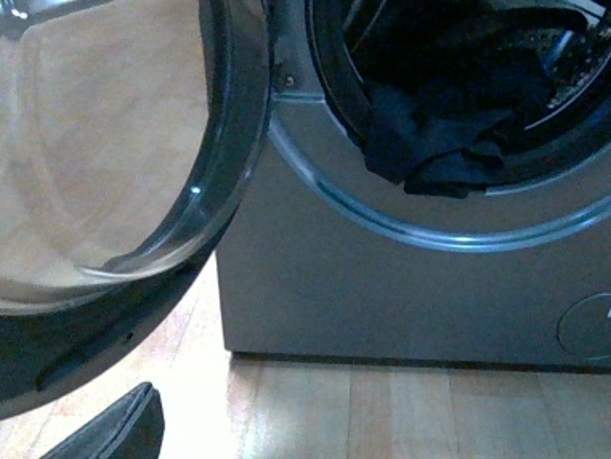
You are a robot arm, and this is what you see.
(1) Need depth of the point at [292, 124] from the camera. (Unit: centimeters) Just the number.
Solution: 74.0
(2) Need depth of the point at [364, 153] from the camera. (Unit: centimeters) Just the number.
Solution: 74.3
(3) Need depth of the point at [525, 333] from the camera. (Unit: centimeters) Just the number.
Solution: 86.4
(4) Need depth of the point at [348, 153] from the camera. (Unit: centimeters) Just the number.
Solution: 75.5
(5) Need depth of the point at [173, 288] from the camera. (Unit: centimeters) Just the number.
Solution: 60.9
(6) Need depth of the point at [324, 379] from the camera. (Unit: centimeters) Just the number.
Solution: 89.1
